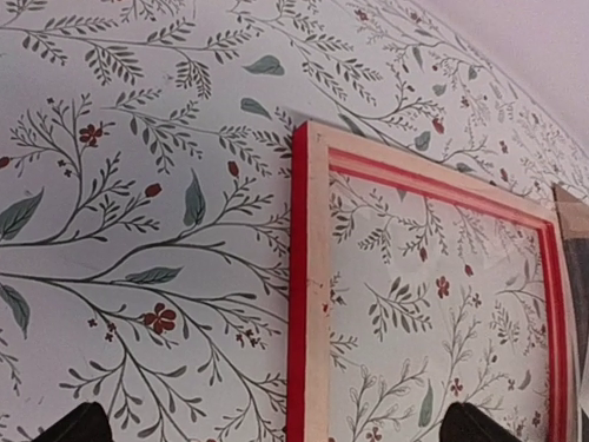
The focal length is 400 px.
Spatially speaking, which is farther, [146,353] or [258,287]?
[258,287]

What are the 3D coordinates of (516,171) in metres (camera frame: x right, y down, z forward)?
(0.251, -0.056, 0.406)

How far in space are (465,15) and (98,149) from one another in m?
0.46

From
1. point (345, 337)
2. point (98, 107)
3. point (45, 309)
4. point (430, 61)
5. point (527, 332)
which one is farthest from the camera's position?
point (430, 61)

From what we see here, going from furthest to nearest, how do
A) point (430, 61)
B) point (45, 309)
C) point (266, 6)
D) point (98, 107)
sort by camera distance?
point (430, 61)
point (266, 6)
point (98, 107)
point (45, 309)

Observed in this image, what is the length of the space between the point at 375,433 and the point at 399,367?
0.05 metres

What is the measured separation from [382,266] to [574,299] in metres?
0.32

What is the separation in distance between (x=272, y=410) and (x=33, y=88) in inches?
8.87

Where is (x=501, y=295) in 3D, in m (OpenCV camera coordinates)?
(0.189, 0.067, 0.331)

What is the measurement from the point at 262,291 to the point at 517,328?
0.26m

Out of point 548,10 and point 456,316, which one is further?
point 548,10

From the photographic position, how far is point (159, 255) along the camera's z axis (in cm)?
19.8

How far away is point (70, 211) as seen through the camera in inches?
7.14

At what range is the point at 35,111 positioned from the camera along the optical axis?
0.602 ft

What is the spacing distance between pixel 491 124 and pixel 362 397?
1.087 feet

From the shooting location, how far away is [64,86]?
0.639ft

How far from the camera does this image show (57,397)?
0.15 m

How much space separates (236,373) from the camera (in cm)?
20.0

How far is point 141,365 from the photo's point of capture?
17.8 cm

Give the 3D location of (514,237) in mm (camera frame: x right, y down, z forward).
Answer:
(223, 16, 366)

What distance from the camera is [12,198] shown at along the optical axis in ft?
0.55

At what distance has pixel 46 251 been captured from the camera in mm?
170

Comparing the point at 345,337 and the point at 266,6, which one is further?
the point at 266,6
